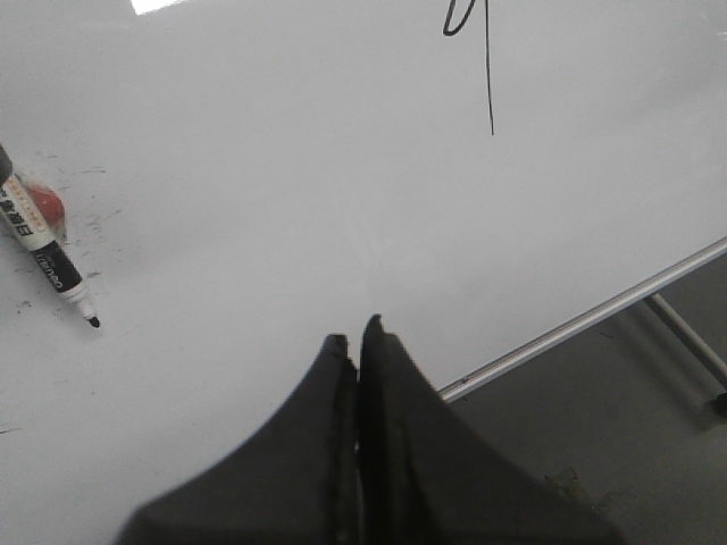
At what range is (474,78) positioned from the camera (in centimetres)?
39.0

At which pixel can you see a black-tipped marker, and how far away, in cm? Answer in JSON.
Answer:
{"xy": [52, 263], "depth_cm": 29.9}

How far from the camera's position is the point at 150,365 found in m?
0.368

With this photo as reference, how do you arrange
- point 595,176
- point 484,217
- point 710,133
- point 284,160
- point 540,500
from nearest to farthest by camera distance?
1. point 540,500
2. point 284,160
3. point 484,217
4. point 595,176
5. point 710,133

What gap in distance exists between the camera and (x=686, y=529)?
103.8 centimetres

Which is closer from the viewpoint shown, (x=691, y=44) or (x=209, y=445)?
(x=209, y=445)

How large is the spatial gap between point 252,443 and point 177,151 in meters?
0.283

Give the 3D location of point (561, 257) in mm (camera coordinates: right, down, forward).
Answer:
(168, 9, 477)

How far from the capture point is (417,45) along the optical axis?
1.202 feet

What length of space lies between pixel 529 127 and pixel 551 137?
0.075 feet

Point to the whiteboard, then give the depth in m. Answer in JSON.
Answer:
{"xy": [284, 169], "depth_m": 0.359}

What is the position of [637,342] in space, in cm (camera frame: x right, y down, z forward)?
(61.1, 21.3, 125.5)

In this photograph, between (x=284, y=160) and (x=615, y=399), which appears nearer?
(x=284, y=160)

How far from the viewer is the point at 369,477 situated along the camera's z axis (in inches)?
3.79

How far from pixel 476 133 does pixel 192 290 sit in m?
0.226

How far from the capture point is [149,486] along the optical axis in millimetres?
401

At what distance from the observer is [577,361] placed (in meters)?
1.232

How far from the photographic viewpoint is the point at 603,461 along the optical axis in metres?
1.113
